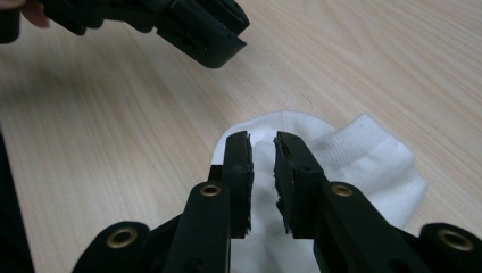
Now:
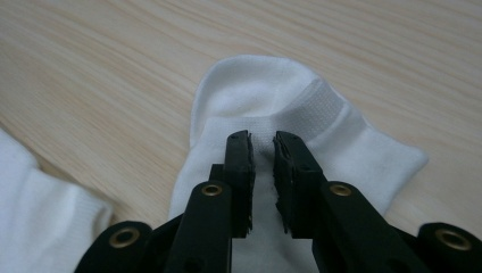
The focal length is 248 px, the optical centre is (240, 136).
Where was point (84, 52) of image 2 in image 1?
[391, 124]
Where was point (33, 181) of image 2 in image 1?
hidden
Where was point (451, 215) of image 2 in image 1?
out of view
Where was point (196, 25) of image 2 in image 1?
out of view
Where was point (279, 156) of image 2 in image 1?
on the gripper
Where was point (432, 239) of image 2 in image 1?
on the gripper
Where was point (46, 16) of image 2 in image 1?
[344, 69]
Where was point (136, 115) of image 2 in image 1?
[465, 220]
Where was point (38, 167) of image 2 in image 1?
hidden
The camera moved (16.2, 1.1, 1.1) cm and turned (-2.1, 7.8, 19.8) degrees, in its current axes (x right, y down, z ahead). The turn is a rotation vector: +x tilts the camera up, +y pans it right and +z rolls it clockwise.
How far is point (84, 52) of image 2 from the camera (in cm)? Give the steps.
Match in image 1: (391, 124)
Lens distortion: small
Without the rotation = (391, 124) rotated by (2.1, -7.8, -19.8) degrees = (336, 74)
Parallax in x = 336 - 84 = 252 px
Pixels from centre = 336 - 240 = 96 px
Depth = (focal length * move right - pixels from centre * move ahead) / parallax = (248 * 16.2 - 96 * 1.1) / 252 = (4017.6 - 105.6) / 252 = 3912 / 252 = 15.5 cm
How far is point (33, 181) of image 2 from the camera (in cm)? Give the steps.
Match in image 1: hidden, so can't triangulate
Depth by eye: about 11.6 cm
